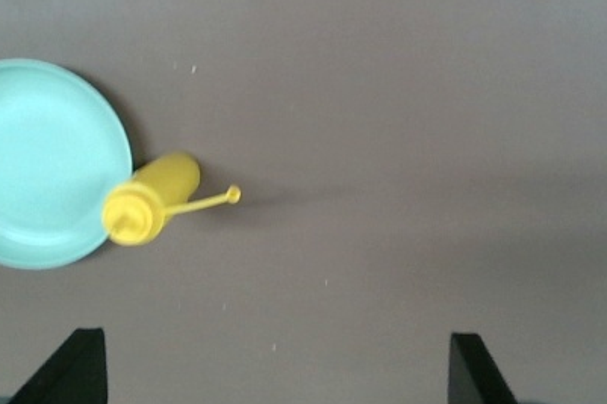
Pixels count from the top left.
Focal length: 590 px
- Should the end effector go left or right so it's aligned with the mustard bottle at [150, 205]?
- Left, no doubt.
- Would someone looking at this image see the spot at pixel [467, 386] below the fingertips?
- Yes.
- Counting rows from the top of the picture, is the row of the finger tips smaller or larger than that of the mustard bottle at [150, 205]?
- The row number is larger for the finger tips.
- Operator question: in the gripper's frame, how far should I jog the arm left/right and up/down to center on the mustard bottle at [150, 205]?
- It's 11.2 centimeters left and 2.4 centimeters down in the gripper's frame.
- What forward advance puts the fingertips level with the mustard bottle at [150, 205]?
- 26.5 centimeters forward.
